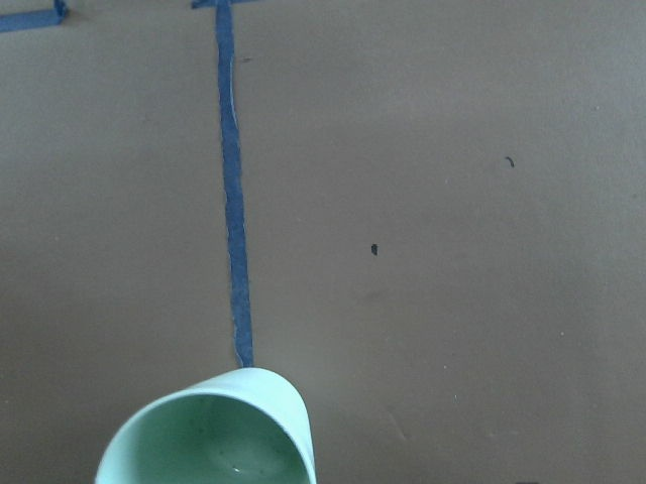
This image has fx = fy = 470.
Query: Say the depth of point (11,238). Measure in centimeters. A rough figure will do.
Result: 26 cm
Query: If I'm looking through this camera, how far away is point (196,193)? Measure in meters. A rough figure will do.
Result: 0.25 m
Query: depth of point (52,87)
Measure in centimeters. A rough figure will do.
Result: 26 cm
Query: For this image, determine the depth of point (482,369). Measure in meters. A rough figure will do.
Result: 0.24 m
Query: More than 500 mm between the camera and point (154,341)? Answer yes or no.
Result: no
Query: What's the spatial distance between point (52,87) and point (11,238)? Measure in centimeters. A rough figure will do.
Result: 9 cm
